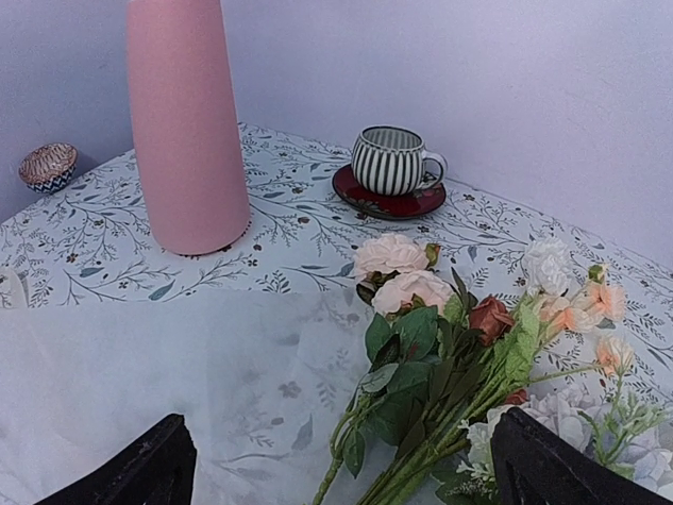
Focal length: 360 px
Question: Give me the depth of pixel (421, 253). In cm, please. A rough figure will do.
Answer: 33 centimeters

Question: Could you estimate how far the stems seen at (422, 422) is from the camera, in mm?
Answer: 227 millimeters

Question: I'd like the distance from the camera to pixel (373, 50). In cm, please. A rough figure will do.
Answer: 50 centimeters

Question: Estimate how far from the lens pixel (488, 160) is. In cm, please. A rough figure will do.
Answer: 50 centimeters

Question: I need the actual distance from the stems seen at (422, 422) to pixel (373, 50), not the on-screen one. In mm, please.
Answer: 511 millimeters

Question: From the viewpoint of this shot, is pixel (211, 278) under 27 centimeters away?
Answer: No

